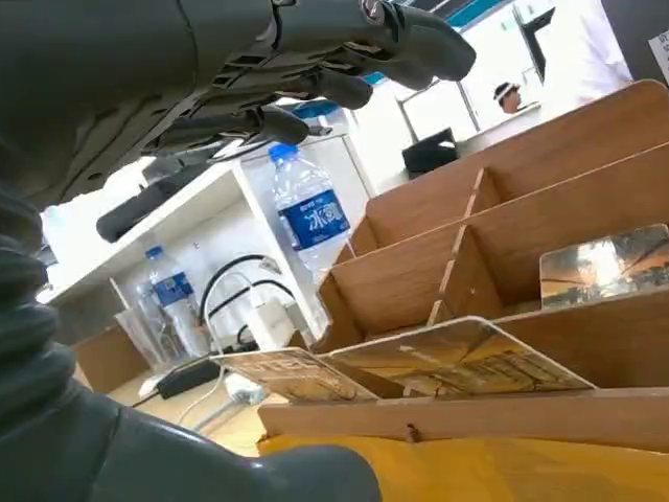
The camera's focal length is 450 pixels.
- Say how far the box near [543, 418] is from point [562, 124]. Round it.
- About 16 centimeters
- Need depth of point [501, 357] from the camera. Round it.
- About 11 centimeters
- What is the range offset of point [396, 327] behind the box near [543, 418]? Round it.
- About 16 centimeters
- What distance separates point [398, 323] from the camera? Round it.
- About 28 centimeters
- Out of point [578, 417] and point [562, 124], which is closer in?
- Point [578, 417]
